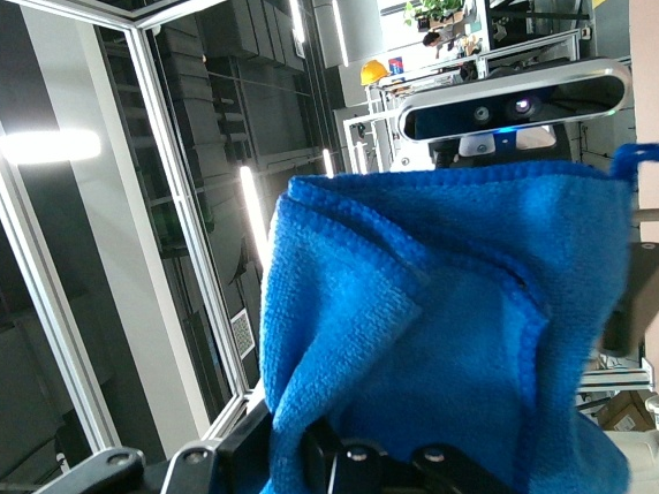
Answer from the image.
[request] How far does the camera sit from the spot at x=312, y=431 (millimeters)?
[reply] 124 millimetres
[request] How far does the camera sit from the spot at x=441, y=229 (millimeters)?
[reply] 139 millimetres
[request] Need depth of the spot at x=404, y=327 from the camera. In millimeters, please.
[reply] 127 millimetres
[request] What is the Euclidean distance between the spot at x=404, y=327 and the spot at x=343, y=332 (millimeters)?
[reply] 18 millimetres
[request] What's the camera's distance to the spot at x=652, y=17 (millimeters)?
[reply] 932 millimetres
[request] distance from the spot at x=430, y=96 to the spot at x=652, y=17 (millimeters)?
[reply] 990 millimetres
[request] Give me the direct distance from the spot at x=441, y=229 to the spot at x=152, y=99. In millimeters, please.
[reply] 1159 millimetres
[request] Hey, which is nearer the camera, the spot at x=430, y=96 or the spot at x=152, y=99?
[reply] the spot at x=430, y=96
